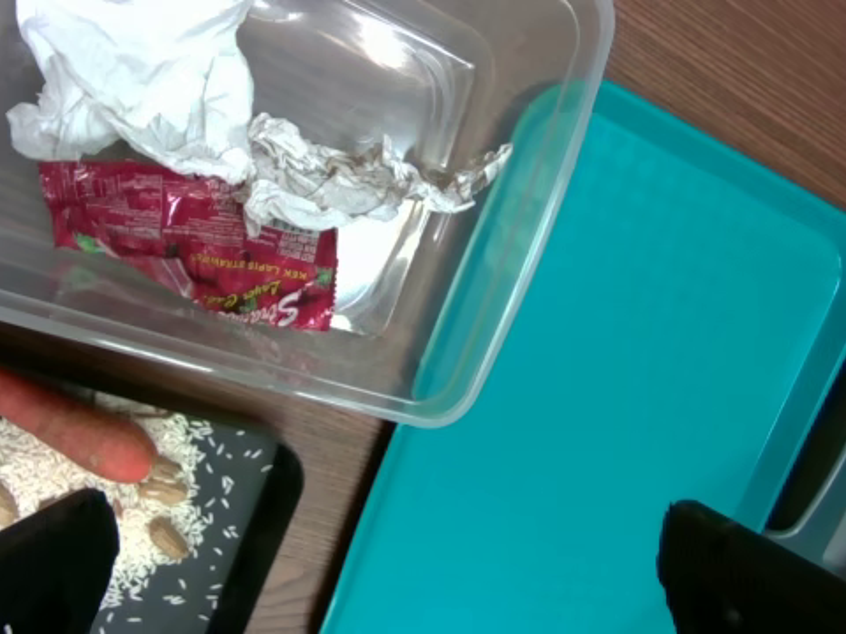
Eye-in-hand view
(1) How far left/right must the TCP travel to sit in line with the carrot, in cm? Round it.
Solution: left: 13
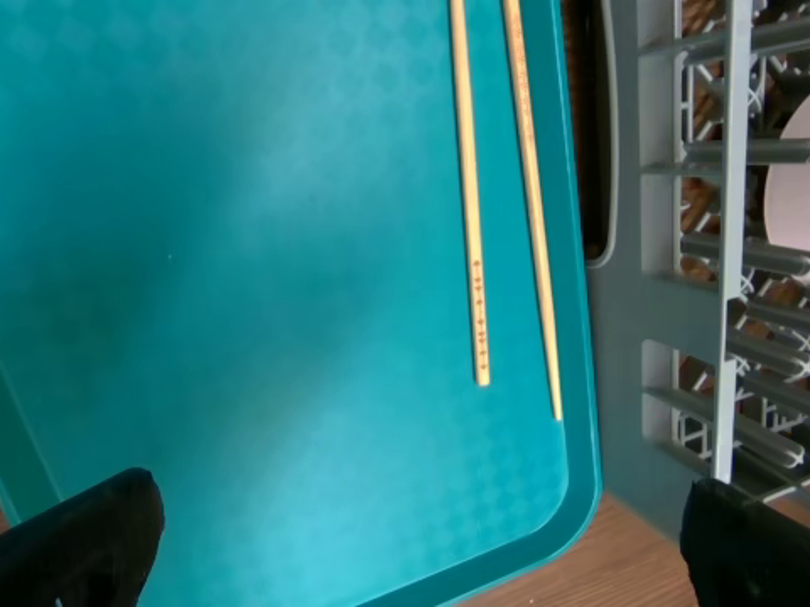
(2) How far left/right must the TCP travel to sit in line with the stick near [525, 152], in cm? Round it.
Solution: right: 5
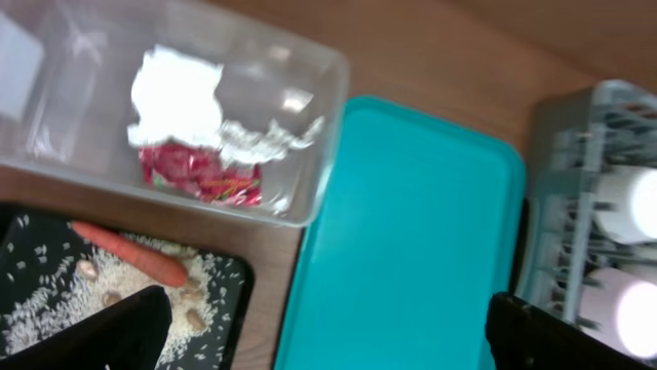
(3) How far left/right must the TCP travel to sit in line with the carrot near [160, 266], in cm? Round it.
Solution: left: 18
